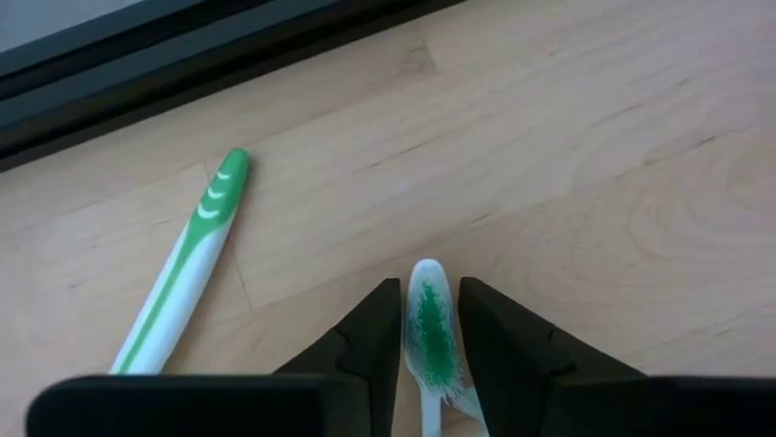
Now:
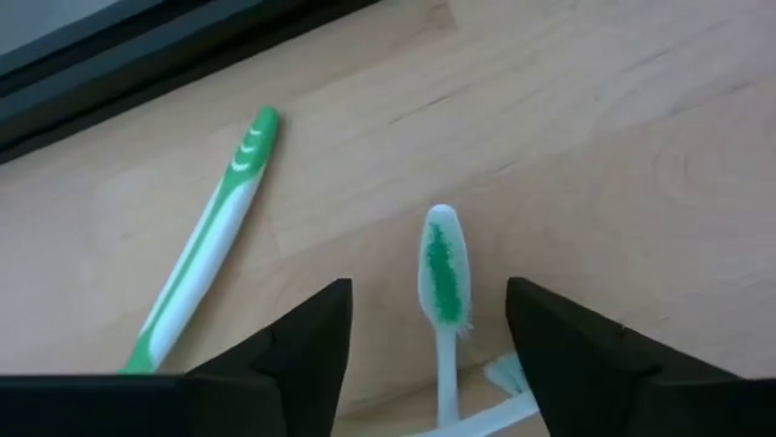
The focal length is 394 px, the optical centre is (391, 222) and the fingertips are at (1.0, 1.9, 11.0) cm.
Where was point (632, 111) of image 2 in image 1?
[607, 162]
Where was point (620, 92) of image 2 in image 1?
[596, 143]
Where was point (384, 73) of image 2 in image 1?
[361, 115]
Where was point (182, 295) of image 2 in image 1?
[151, 348]
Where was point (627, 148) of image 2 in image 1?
[602, 200]
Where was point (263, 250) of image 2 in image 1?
[231, 301]
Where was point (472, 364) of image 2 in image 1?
[454, 420]
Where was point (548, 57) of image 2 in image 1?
[528, 105]
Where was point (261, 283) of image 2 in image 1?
[229, 338]
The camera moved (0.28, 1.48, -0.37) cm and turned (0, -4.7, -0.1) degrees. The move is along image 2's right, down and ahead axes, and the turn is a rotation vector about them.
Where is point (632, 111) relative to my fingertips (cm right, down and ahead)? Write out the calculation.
Match in image 1: (607, 162)
Lens distortion: small
Corrected for the turn = (607, 162) rotated by (0, 4.7, 0.1) degrees = (651, 159)
Disparity in y = 159 - 111 = 48 px
Pixels from centre = 159 - 222 = -63 px
Depth = (focal length * move down - pixels from centre * move ahead) / disparity = (394 * 1.48 - (-63) * (-0.37)) / 48 = (583.12 - 23.31) / 48 = 559.81 / 48 = 11.7 cm
Right of the camera = (x - centre x) * depth / focal length = (632 - 391) * 11.7 / 394 = 7.2 cm
Down from the camera = (y - centre y) * depth / focal length = (111 - 222) * 11.7 / 394 = -3.3 cm
From the fingertips = (right, down, depth) - fingertips = (7.2, -3.3, 11.7) - (1.0, 1.9, 11.0) = (6.2, -5.2, 0.7) cm
Between the fingers? no
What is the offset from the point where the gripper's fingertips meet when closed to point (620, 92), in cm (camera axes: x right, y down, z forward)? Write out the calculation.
Match in image 1: (596, 143)
Lens distortion: small
Corrected for the turn = (596, 143) rotated by (0, 4.7, 0.1) degrees = (639, 140)
Disparity in y = 140 - 92 = 48 px
Pixels from centre = 140 - 222 = -82 px
Depth = (focal length * move down - pixels from centre * move ahead) / disparity = (394 * 1.48 - (-82) * (-0.37)) / 48 = (583.12 - 30.34) / 48 = 552.78 / 48 = 11.5 cm
Right of the camera = (x - centre x) * depth / focal length = (620 - 391) * 11.5 / 394 = 6.7 cm
Down from the camera = (y - centre y) * depth / focal length = (92 - 222) * 11.5 / 394 = -3.8 cm
From the fingertips = (right, down, depth) - fingertips = (6.7, -3.8, 11.5) - (1.0, 1.9, 11.0) = (5.7, -5.7, 0.5) cm
Between the fingers? no
